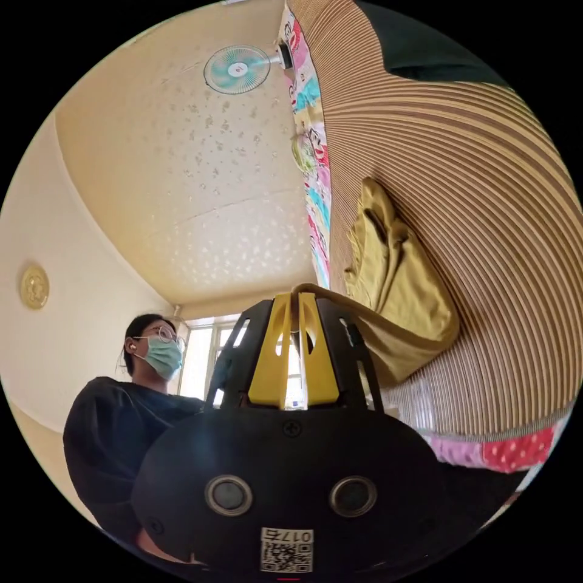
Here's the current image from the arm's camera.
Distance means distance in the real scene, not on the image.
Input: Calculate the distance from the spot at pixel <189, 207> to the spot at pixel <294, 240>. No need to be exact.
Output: That's roughly 118 cm.
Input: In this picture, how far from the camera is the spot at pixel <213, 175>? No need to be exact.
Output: Estimated at 117 cm.
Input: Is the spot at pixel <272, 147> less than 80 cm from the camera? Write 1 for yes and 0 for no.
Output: 0
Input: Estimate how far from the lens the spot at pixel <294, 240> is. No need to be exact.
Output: The camera is 186 cm from the spot at pixel <294, 240>.
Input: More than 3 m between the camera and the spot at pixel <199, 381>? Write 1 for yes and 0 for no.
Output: 0
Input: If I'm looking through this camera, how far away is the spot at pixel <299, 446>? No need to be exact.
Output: The spot at pixel <299, 446> sits about 4 cm away.
